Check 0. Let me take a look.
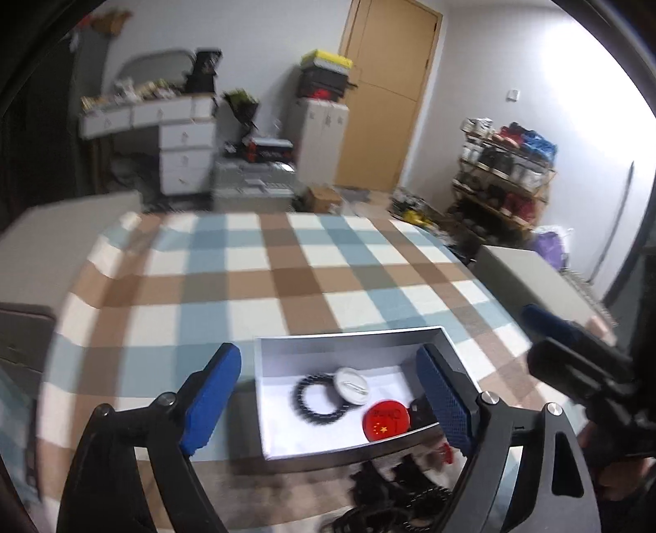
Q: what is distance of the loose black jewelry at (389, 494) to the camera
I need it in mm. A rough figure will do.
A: 136 millimeters.
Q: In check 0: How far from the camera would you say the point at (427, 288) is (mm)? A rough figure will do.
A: 408 millimeters.
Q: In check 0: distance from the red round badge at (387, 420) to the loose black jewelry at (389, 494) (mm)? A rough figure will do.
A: 72 millimeters.
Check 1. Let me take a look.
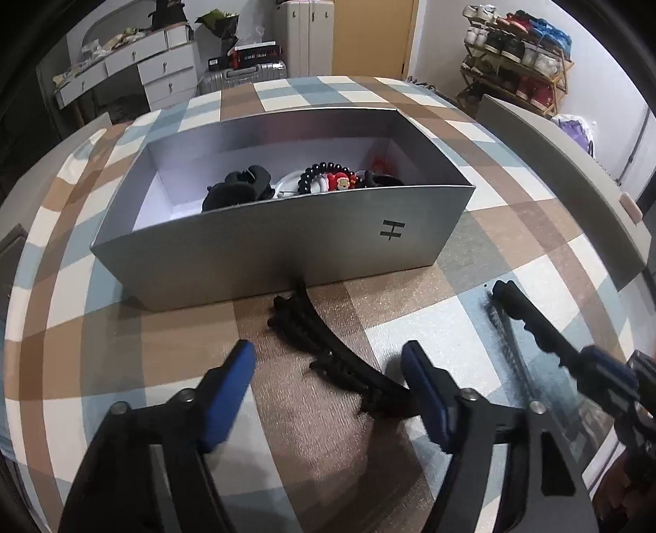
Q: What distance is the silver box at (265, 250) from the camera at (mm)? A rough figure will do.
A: 108 millimeters.
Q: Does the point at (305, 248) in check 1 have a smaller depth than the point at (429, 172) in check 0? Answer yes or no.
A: Yes.
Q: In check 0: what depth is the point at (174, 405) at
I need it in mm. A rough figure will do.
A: 64 millimeters.
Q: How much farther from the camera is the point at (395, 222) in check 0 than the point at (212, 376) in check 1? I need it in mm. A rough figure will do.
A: 546 millimeters.
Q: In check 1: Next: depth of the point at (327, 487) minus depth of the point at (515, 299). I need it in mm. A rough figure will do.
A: -40 millimeters.
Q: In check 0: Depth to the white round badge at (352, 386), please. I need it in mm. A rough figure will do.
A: 220 millimeters.
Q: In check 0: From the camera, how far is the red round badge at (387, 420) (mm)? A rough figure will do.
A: 193 millimeters.
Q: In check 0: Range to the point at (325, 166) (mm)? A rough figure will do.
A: 1605 millimeters.
